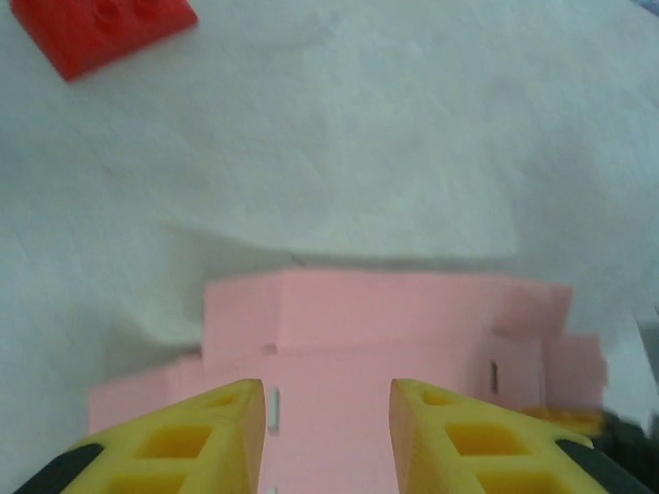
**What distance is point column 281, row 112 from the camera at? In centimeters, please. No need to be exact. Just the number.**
20

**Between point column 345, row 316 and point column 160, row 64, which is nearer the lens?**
point column 160, row 64

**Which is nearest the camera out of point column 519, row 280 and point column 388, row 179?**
point column 388, row 179

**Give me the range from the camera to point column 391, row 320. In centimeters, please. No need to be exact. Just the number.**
22

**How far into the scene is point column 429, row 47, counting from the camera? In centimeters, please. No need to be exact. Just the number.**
25

